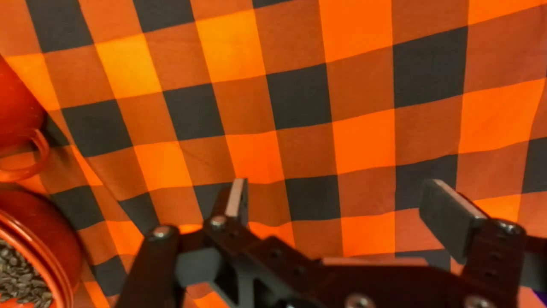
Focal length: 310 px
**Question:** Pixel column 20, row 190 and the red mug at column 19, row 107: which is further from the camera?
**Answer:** Pixel column 20, row 190.

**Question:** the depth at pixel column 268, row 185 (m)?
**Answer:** 0.238 m.

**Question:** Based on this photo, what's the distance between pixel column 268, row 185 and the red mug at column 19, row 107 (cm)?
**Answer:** 19.6 cm.

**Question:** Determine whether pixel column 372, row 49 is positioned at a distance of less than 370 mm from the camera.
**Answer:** Yes.

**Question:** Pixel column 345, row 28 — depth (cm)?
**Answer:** 18.1 cm.

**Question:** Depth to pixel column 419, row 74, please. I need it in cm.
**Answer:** 18.4 cm.

